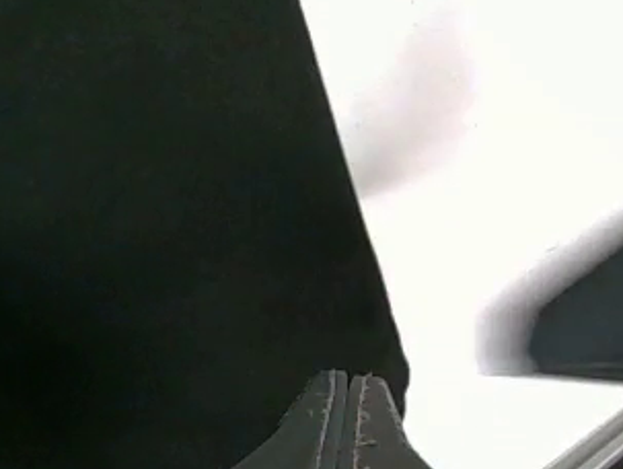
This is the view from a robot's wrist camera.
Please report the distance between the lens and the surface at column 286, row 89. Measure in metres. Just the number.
0.234
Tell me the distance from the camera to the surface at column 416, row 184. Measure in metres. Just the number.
0.297
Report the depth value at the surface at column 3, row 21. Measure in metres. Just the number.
0.178
